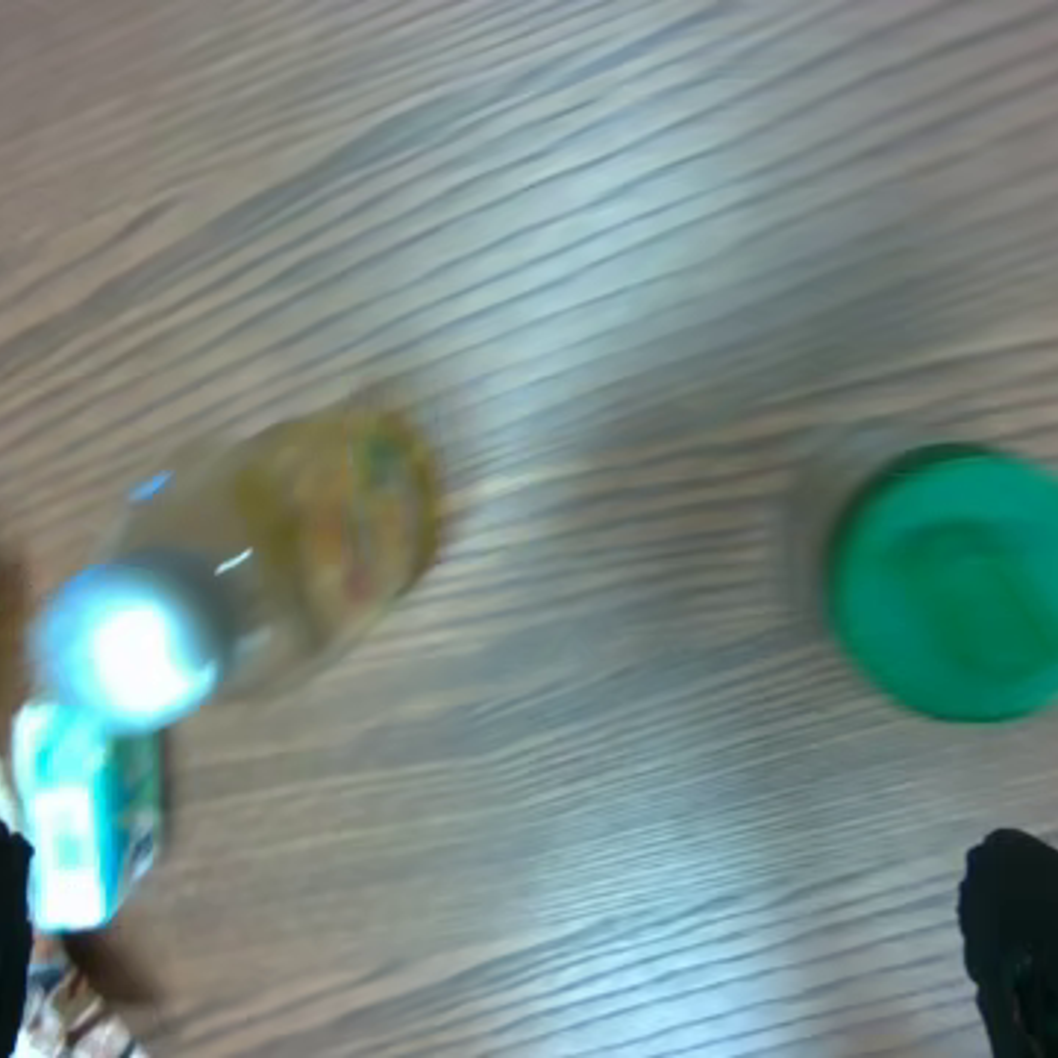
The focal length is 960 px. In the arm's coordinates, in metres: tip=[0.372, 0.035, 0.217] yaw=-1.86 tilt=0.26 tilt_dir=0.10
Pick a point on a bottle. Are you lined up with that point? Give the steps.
Bottle: pixel (271, 545)
Spot straight below the gripper: (592, 500)
Gap right in the picture ≈ -0.062 m
Gap up in the picture ≈ 0.010 m, ignoring height (the point only appears below the landing spot because of the viewpoint)
Picture right, in the arm's axes = (cos(yaw), sin(yaw)) = (cos(-1.86), sin(-1.86)) = (-0.285, -0.958)
Picture up, in the arm's axes = (-sin(yaw), cos(yaw)) = (0.958, -0.285)
Move = gap right · picture right + gap up · picture up = -0.062 · (-0.285, -0.958) + 0.010 · (0.958, -0.285) = (0.027, 0.057) m
Target = tip + move = (0.372, 0.035) + (0.027, 0.057) = (0.399, 0.092) m
Length of the move = √(0.027² + 0.057²) = 0.063 m
Lined up (within 0.02 m)? 0.063 ≥ 0.02, so no
